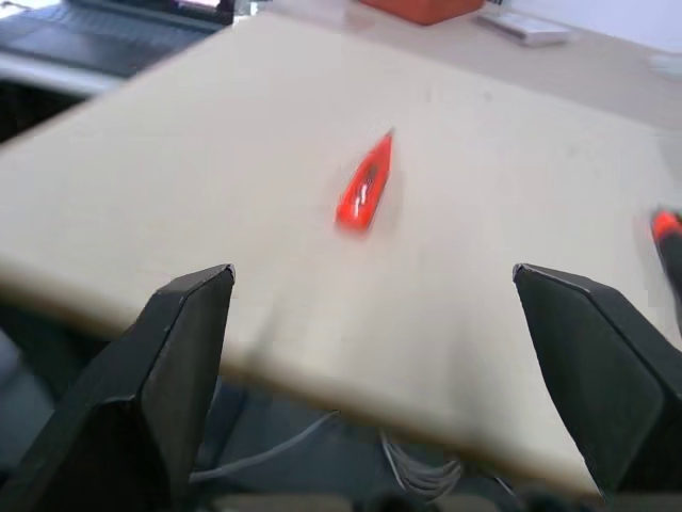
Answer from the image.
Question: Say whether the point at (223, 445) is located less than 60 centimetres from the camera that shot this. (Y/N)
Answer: N

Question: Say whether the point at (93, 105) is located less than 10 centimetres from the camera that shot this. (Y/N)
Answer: N

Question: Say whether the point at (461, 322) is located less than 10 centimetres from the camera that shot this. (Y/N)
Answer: N

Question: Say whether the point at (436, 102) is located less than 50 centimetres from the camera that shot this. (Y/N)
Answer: Y

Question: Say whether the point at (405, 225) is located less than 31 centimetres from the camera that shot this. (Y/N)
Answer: Y

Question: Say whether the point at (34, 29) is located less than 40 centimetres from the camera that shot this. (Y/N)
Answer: N

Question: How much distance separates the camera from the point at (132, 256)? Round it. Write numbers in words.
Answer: eighteen centimetres

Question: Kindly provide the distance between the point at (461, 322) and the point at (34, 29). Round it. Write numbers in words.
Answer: seventy-eight centimetres

